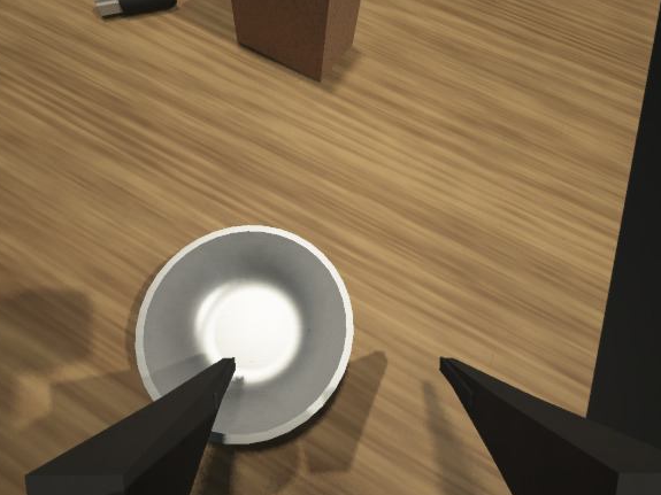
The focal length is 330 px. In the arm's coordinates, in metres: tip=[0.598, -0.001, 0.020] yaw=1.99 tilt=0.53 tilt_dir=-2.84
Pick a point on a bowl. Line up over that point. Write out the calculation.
Bowl: pixel (252, 321)
Spot straight below the gripper: (335, 364)
Gap right in the picture: about -0.038 m
Gap up in the picture: about 0.021 m
Picture right, in the arm's axes = (cos(yaw), sin(yaw)) = (cos(1.99), sin(1.99)) = (-0.407, 0.913)
Picture up, in the arm's axes = (-sin(yaw), cos(yaw)) = (-0.913, -0.407)
Move = gap right * picture right + gap up * picture up = -0.038 * (-0.407, 0.913) + 0.021 * (-0.913, -0.407) = (-0.004, -0.043) m
New position = tip + move = (0.598, -0.001) + (-0.004, -0.043) = (0.594, -0.044) m
Length of the move = sqrt((-0.004)^2 + (-0.043)^2) = 0.043 m
Lined up to begin with (within 0.02 m)? 0.043 >= 0.02, so no
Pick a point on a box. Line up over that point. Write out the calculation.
Box: pixel (297, 15)
Spot straight below the gripper: (335, 364)
Gap right in the picture: about -0.019 m
Gap up in the picture: about 0.197 m
Picture right, in the arm's axes = (cos(yaw), sin(yaw)) = (cos(1.99), sin(1.99)) = (-0.407, 0.913)
Picture up, in the arm's axes = (-sin(yaw), cos(yaw)) = (-0.913, -0.407)
Move = gap right * picture right + gap up * picture up = -0.019 * (-0.407, 0.913) + 0.197 * (-0.913, -0.407) = (-0.172, -0.098) m
New position = tip + move = (0.598, -0.001) + (-0.172, -0.098) = (0.426, -0.099) m
Length of the move = sqrt((-0.172)^2 + (-0.098)^2) = 0.198 m
Lined up to begin with (within 0.02 m)? 0.198 >= 0.02, so no
